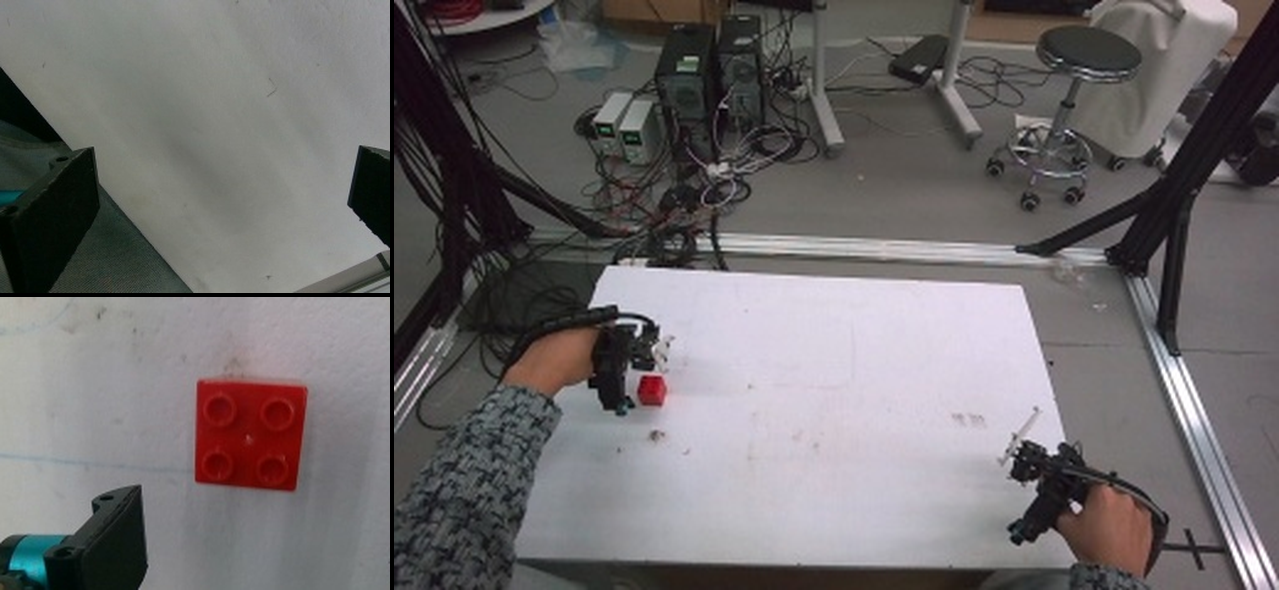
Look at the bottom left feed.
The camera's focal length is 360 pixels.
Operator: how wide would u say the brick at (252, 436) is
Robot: 3.2 cm
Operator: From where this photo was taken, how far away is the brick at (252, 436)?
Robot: 10.8 cm
